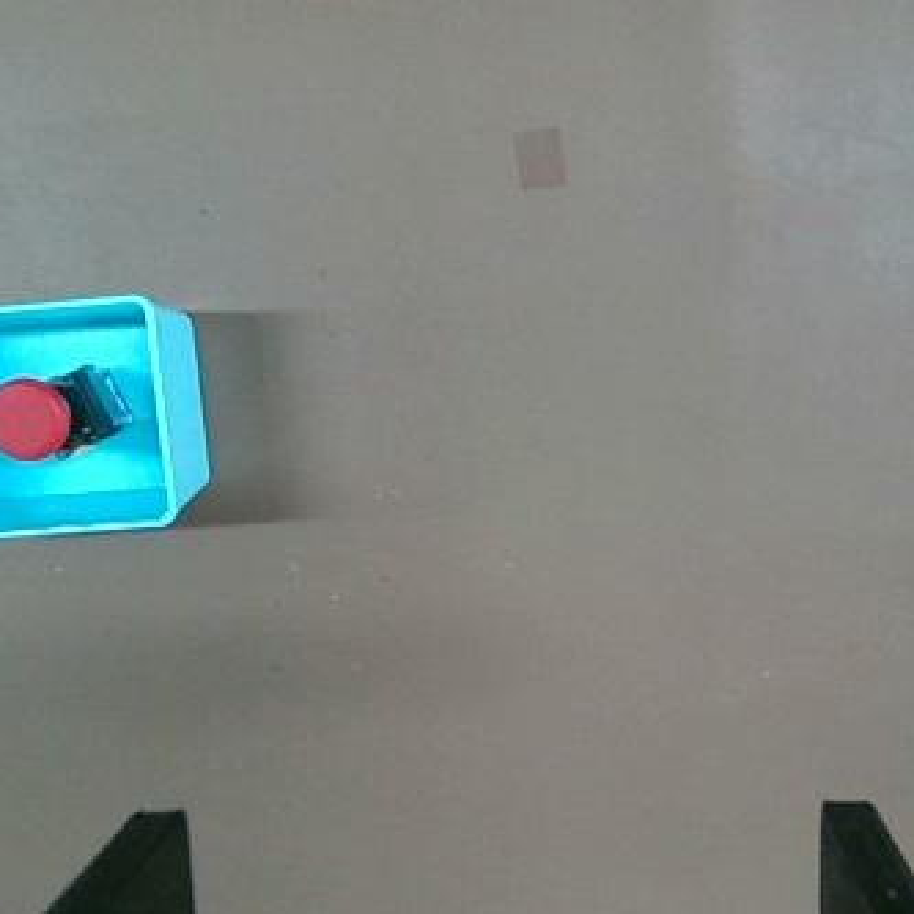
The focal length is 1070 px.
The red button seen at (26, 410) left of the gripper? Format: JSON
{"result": true}
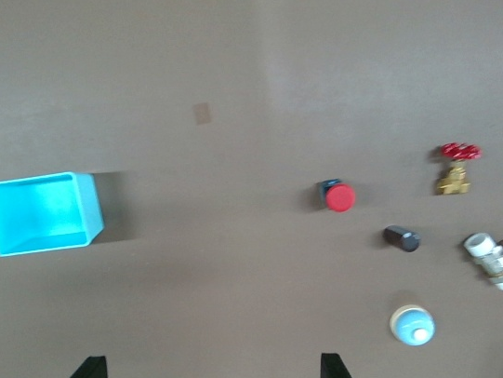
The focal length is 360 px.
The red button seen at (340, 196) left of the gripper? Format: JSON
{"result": false}
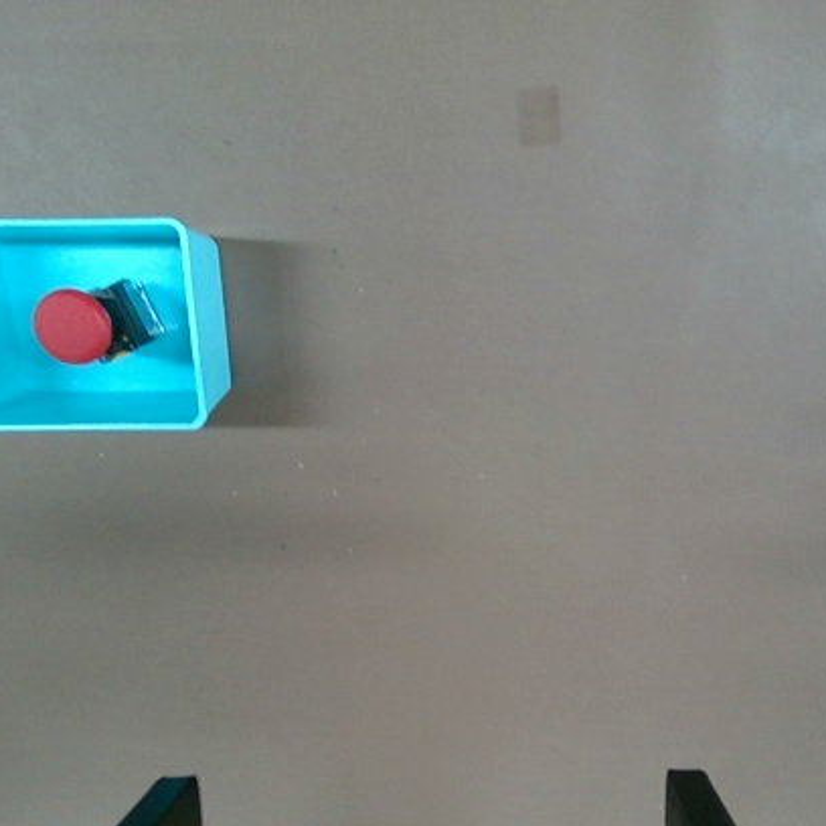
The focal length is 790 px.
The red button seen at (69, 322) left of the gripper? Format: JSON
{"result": true}
